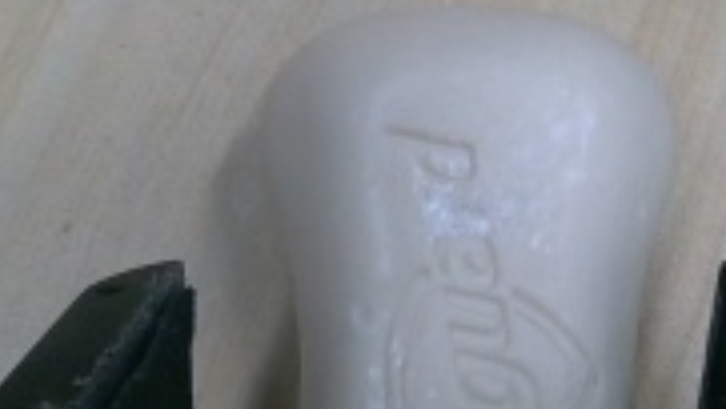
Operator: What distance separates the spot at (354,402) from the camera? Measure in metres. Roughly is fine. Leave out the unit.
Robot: 0.09
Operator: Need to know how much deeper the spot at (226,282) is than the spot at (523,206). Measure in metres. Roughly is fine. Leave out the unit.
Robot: 0.03
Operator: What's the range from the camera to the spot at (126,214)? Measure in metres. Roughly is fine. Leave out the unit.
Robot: 0.13
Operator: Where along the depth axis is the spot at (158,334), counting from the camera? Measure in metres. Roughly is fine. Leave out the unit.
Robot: 0.09
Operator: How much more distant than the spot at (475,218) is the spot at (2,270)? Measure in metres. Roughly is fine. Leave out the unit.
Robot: 0.03
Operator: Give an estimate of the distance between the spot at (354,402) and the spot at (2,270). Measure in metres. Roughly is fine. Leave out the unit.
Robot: 0.06
